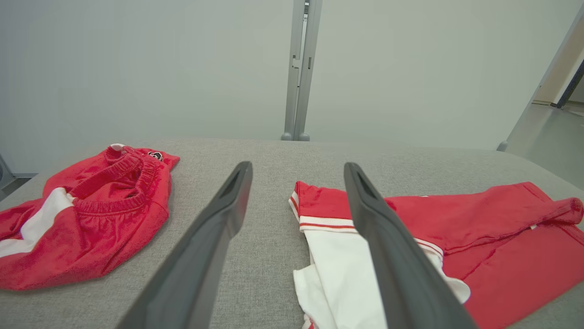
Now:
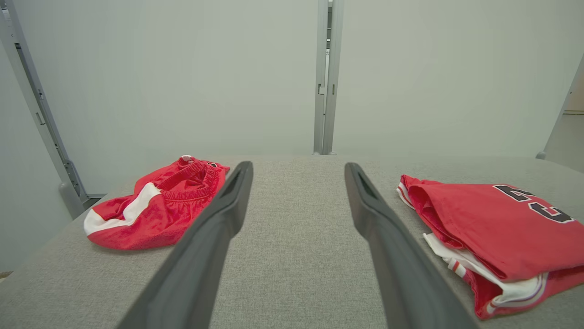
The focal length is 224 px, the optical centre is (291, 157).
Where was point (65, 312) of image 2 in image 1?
out of view
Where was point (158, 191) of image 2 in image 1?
[69, 201]
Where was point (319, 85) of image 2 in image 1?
[293, 56]
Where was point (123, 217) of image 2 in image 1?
[21, 238]
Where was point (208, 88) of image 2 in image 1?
[158, 51]
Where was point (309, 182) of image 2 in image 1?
[278, 180]
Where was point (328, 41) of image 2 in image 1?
[307, 5]
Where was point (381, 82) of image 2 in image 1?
[361, 60]
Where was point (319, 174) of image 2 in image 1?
[290, 170]
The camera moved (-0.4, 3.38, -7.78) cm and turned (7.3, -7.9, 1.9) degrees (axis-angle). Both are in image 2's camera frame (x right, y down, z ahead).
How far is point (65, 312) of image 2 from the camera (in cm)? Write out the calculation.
Same point in image 1: out of view, so can't triangulate
Depth by eye ≈ 21.2 cm
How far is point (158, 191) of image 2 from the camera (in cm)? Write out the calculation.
Same point in image 1: (69, 201)
Lens distortion: too large to triangulate
Depth by eye ≈ 32.2 cm
